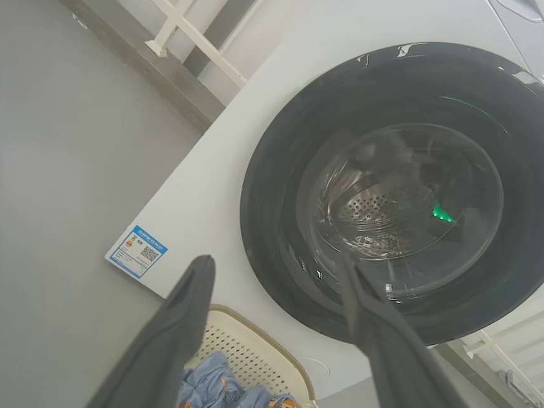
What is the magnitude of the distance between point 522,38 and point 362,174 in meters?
0.25

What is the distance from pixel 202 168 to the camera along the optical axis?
1.488 ft

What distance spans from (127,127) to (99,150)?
147 millimetres

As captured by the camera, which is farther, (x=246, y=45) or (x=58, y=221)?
(x=246, y=45)

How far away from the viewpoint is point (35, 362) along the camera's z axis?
1.377ft

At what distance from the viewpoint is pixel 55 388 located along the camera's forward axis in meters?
0.41

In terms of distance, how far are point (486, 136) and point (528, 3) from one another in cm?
14.8

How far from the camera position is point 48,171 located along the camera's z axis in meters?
0.63

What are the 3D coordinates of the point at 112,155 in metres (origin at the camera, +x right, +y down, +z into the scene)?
(-0.395, -0.120, 0.783)

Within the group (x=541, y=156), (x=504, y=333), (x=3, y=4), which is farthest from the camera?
(x=504, y=333)

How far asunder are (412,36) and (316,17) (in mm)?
110

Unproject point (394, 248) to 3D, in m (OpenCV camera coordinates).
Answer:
(0.214, 0.079, 0.529)

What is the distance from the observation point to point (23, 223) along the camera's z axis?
1.735 feet

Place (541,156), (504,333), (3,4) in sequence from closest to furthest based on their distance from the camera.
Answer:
1. (541,156)
2. (3,4)
3. (504,333)

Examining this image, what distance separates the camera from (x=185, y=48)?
1.10 m

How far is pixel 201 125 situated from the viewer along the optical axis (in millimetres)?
1030

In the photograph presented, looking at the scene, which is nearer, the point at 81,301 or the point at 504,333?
the point at 81,301

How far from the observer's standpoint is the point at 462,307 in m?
0.48

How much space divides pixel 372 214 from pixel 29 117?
2.438ft

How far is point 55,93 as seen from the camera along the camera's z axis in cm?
78.4

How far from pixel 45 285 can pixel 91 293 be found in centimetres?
7.0

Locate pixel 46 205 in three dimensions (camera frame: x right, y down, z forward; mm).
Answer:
(-416, 4, 579)

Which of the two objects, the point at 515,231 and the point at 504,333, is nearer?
the point at 515,231
